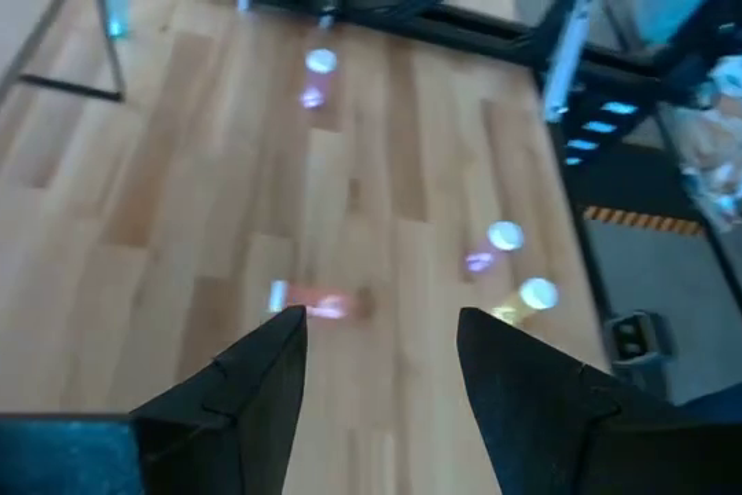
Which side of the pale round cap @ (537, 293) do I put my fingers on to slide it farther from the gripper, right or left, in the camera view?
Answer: Left
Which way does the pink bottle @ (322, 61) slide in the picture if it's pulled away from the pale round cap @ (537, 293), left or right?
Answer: Left
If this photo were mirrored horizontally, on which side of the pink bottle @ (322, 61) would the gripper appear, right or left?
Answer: Left
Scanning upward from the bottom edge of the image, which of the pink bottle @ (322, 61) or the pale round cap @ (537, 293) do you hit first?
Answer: The pale round cap
